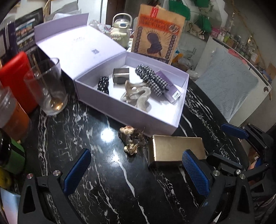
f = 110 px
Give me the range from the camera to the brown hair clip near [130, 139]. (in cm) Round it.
17

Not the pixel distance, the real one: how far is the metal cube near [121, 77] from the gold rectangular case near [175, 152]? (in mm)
216

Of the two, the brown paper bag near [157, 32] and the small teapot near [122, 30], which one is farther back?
small teapot

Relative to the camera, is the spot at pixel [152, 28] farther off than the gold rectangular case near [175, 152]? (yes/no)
yes

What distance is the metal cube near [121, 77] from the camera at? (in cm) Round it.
27

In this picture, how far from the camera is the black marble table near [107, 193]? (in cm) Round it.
13

